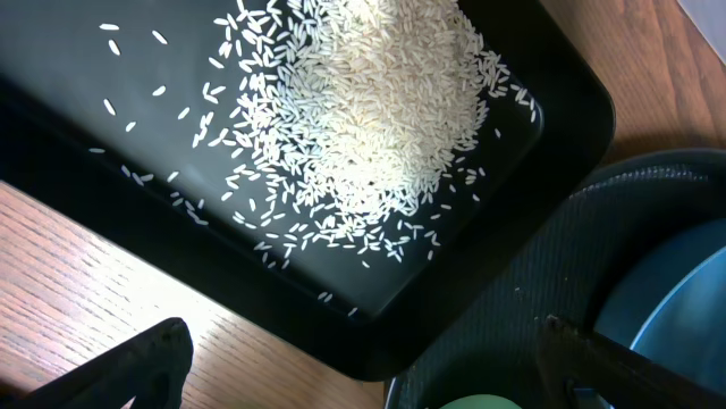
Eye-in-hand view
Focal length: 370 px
For the black tray near x=61, y=69, what's the left/right correction for the gripper, in centimeters?
Answer: left 13.1
How far forward, along the gripper's axis, is the black tray near x=61, y=69 from the tips of the jaws, in centimeters? Leave out the unit.
Answer: 9.6
vertical offset, wrist-cam image, gripper line to the black tray near x=61, y=69
(Unit: centimeters)
Answer: up 5.5
